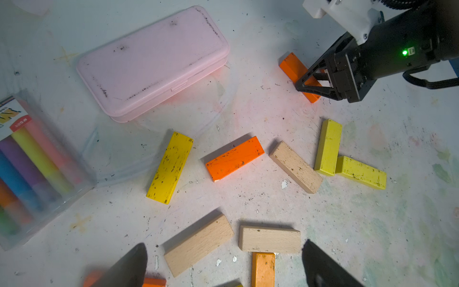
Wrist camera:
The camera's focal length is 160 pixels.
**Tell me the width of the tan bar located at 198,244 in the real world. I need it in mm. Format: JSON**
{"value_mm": 31}

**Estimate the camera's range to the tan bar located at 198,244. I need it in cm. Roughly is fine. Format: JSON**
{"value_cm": 21}

